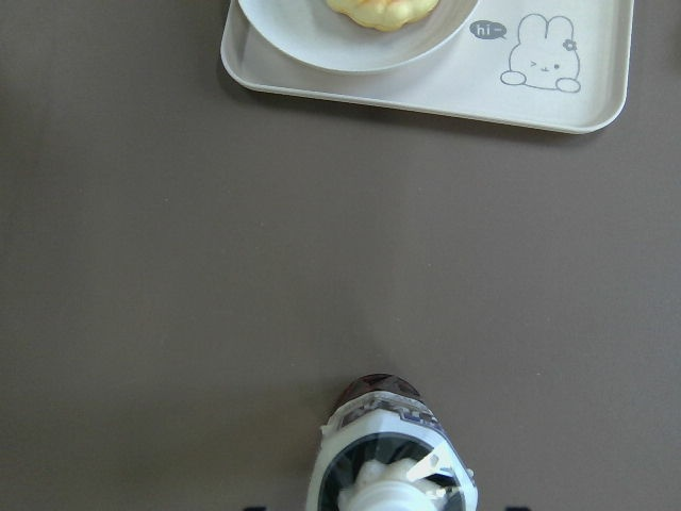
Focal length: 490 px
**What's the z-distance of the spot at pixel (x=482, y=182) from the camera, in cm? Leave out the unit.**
37

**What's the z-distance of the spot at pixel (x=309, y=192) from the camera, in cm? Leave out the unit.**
37

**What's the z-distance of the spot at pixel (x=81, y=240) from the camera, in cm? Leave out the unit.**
38

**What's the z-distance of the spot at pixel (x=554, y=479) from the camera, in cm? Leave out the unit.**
33

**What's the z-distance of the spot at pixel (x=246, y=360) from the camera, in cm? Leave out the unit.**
35

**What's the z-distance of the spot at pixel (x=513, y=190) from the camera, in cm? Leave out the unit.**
36

